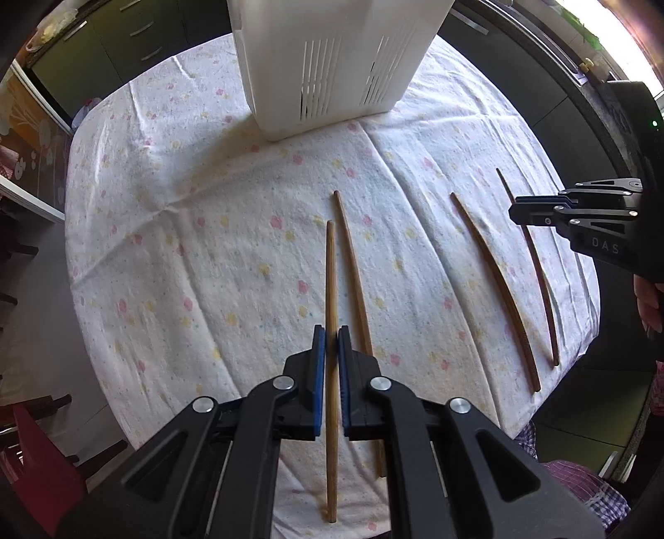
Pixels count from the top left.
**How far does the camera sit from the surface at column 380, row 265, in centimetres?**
~18.2 centimetres.

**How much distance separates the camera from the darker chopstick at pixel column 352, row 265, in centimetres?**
~17.7 centimetres.

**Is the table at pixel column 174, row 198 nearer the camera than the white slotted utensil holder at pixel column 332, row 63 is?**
No.

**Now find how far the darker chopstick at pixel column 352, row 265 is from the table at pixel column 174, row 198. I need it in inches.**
~5.9 inches.

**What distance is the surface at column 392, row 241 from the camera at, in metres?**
~0.186 metres.

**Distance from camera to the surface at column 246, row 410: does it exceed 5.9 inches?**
No.

